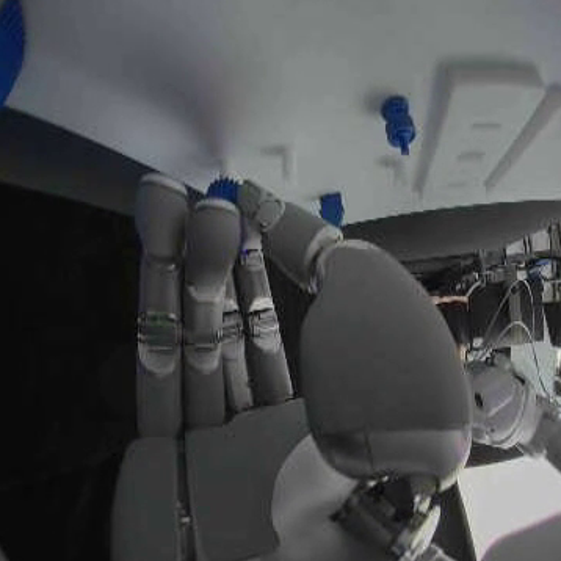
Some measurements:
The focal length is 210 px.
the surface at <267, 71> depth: 6.8 centimetres
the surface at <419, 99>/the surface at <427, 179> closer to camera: the surface at <419, 99>
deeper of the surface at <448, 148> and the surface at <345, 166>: the surface at <345, 166>
